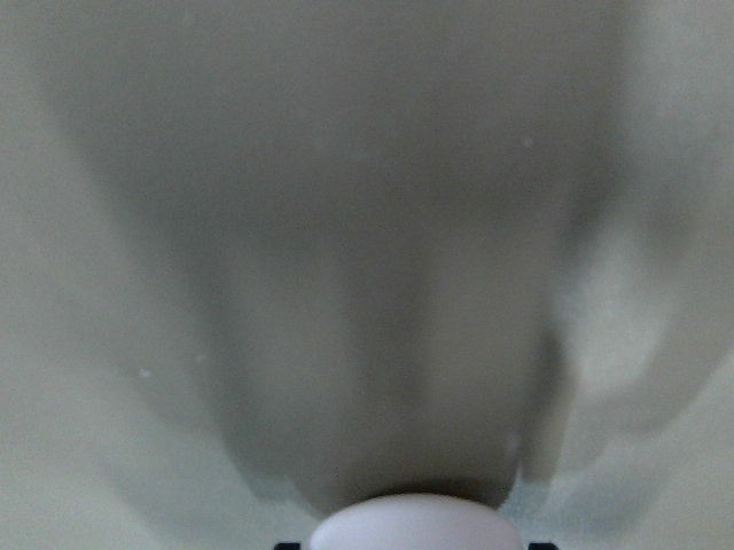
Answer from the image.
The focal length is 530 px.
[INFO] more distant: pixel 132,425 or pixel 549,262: Pixel 132,425
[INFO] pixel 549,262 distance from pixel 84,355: 9.0 cm
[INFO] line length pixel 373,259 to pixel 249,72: 3.5 cm
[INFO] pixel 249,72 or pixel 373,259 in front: Pixel 249,72
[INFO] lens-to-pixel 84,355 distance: 10.5 cm
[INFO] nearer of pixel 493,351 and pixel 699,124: Pixel 699,124
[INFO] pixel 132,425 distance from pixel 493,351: 8.4 cm
